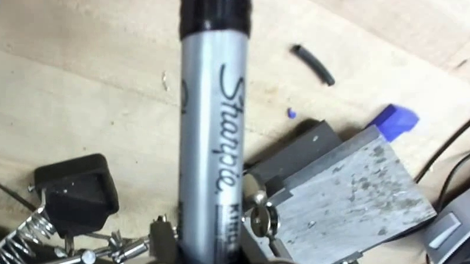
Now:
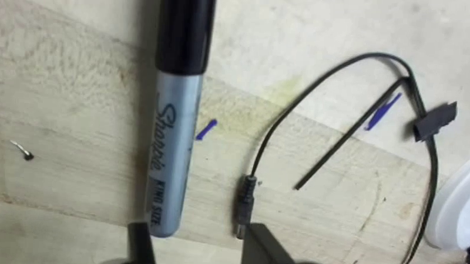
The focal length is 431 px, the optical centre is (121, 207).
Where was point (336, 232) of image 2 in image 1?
[457, 14]
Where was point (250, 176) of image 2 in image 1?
out of view
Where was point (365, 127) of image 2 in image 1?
out of view
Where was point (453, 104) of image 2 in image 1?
out of view
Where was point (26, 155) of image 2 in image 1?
out of view
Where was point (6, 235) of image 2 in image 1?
out of view
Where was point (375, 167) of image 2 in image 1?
out of view
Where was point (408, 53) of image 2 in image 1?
out of view
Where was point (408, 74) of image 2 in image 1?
out of view
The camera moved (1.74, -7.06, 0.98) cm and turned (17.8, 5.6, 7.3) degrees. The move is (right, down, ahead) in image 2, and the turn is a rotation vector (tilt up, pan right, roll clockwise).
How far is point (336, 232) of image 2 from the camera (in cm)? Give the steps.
Match in image 1: (457, 14)
Lens distortion: small
Corrected for the turn = (457, 14) rotated by (-17.8, -5.6, -7.3) degrees = (353, 134)
Disparity in y = 134 - 232 = -98 px
Pixels from centre = 134 - 207 = -73 px
Depth = (focal length · move down - pixels from centre · move ahead) / disparity = (431 · (-7.06) - (-73) · 0.98) / (-98) = (-3042.86 - (-71.54)) / (-98) = -2971.32 / (-98) = 30.3 cm
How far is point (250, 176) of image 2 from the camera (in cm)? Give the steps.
Match in image 1: out of view, so can't triangulate
Depth by eye ≈ 25.0 cm
